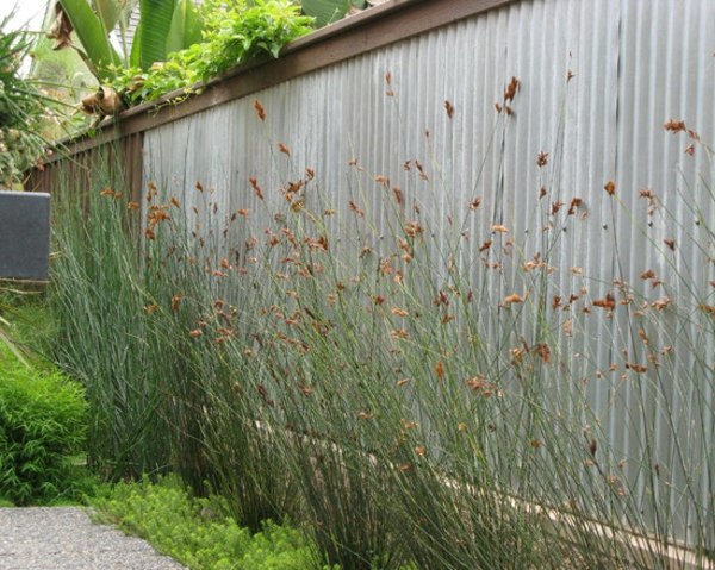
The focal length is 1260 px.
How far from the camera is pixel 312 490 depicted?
12.9ft

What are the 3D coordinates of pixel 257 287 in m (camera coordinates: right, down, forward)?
(-0.36, 0.01, 4.54)

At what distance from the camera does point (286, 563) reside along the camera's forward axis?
383 cm

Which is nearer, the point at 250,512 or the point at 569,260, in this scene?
the point at 569,260

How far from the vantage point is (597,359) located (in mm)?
3633

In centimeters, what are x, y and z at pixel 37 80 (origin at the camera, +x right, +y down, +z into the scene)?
(-178, -114, 702)

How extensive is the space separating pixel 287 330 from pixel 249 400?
29 cm

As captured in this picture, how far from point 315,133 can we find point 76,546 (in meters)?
2.14

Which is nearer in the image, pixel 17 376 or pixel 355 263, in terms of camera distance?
pixel 355 263

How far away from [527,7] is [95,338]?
2729mm

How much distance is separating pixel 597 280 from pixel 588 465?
84cm

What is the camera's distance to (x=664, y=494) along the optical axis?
335 centimetres

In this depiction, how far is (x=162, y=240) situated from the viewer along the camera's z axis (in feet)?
18.0

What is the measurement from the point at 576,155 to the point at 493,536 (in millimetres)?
1337

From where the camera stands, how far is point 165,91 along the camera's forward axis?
805 cm

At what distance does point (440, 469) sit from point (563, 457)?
1.53 ft

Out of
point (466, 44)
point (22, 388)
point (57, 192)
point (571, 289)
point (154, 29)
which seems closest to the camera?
point (571, 289)

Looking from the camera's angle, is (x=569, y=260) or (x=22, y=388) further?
(x=22, y=388)

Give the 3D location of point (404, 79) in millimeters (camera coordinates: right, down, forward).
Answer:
(182, -797, 4879)

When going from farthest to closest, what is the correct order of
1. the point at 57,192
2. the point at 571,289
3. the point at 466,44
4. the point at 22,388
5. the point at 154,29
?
the point at 154,29, the point at 57,192, the point at 22,388, the point at 466,44, the point at 571,289

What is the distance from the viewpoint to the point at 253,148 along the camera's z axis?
248 inches

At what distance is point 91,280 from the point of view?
6.14m

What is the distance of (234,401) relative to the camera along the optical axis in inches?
180
